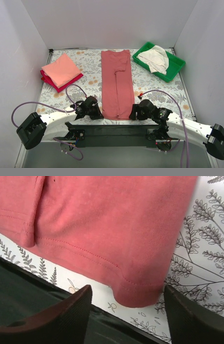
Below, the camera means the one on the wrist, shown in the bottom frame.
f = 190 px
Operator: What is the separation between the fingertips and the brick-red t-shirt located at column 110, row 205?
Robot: 3 inches
